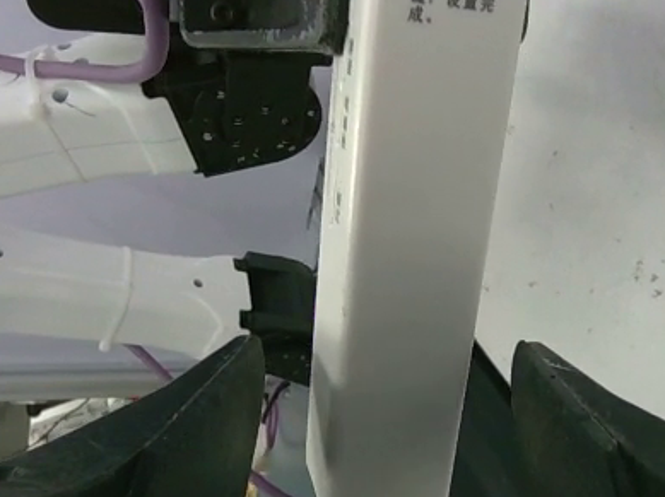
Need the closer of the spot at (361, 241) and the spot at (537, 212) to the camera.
the spot at (361, 241)
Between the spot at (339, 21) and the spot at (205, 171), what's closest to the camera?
the spot at (339, 21)
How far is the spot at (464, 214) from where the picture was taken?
127 mm
